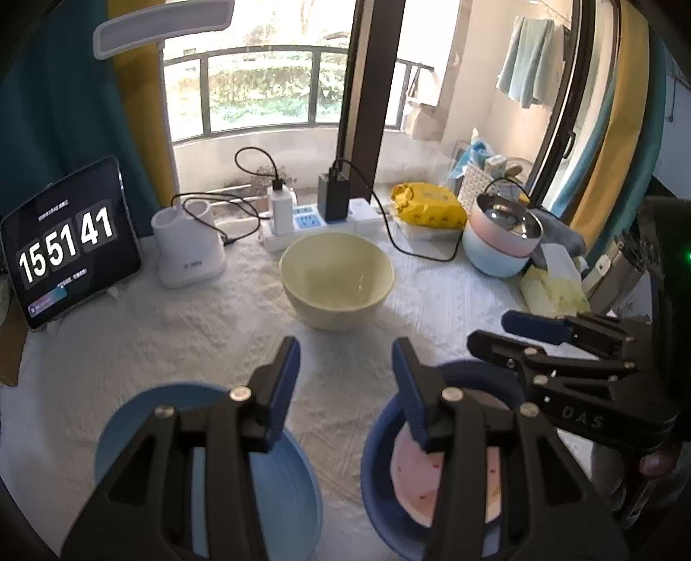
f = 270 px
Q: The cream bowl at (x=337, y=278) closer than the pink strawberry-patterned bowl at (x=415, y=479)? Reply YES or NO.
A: NO
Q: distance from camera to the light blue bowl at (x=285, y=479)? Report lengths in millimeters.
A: approximately 165 millimeters
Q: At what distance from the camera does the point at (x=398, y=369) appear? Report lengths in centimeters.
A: approximately 11 centimeters
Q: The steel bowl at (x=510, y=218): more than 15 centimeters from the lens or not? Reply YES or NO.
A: YES
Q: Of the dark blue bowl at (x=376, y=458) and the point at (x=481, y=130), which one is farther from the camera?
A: the point at (x=481, y=130)
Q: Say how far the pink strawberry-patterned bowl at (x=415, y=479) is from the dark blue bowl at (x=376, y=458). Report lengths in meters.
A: approximately 0.09 meters
